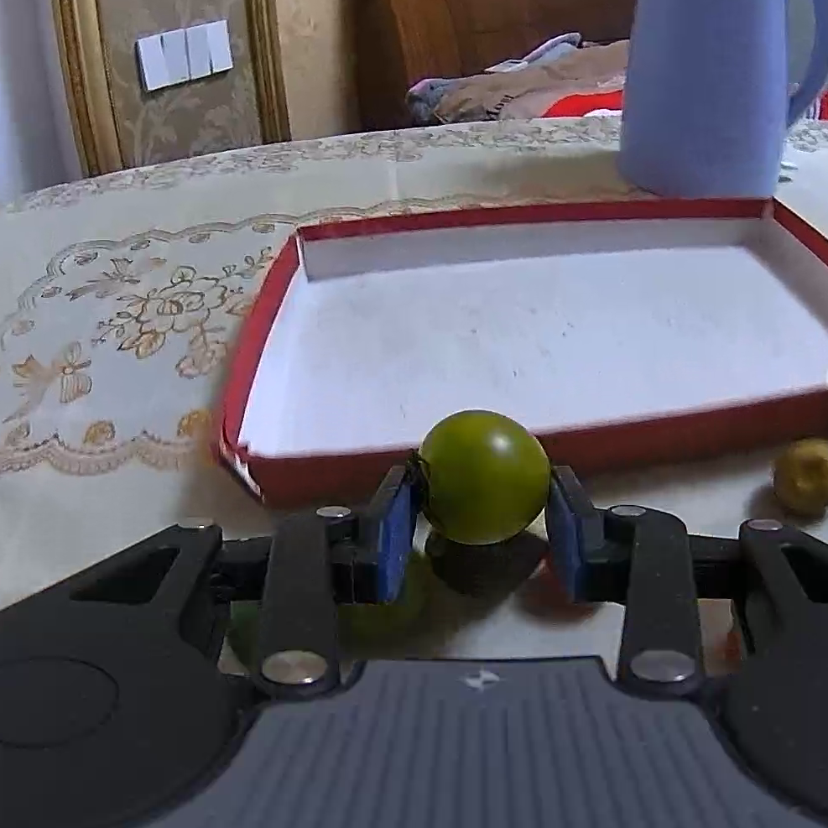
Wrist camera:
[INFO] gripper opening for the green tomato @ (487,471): 1 in
